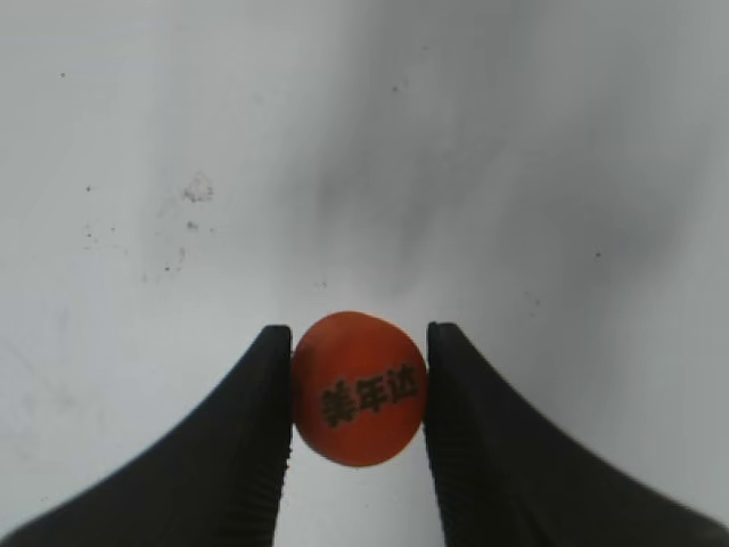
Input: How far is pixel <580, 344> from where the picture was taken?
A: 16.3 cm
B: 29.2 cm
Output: A: 16.3 cm
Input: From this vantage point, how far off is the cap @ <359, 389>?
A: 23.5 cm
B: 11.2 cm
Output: B: 11.2 cm
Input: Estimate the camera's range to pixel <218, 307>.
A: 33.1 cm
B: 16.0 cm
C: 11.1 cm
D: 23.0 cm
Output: B: 16.0 cm
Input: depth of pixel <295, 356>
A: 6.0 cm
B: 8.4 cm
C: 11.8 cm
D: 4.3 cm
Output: C: 11.8 cm
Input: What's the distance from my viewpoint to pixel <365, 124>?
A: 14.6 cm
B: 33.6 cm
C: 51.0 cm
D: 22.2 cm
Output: A: 14.6 cm
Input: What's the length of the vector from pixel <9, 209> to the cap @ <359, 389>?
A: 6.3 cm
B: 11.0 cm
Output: B: 11.0 cm
